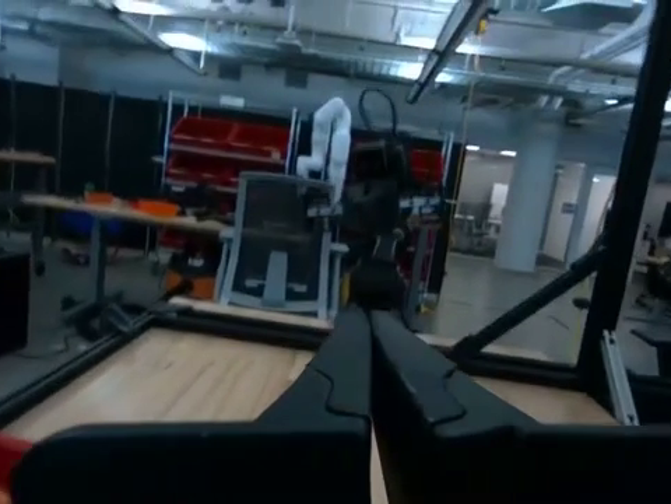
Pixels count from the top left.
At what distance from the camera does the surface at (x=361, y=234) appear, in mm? about 551 mm
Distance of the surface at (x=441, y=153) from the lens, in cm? about 456.9 cm
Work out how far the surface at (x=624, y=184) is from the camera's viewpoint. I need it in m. about 0.688 m
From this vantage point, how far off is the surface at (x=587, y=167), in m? about 4.712 m
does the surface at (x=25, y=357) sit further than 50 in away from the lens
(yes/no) yes
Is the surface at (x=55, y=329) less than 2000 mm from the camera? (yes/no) no
